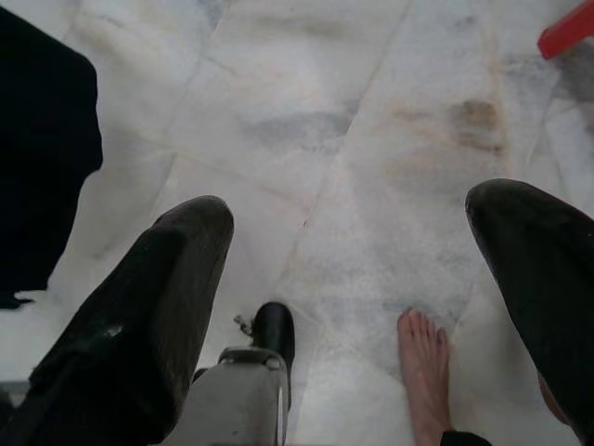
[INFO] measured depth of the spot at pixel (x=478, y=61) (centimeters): 70.6
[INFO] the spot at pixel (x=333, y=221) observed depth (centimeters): 67.4
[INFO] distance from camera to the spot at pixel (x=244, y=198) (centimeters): 68.0
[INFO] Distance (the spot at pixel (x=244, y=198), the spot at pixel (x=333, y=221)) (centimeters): 16.6
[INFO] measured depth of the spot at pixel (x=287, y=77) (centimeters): 70.5
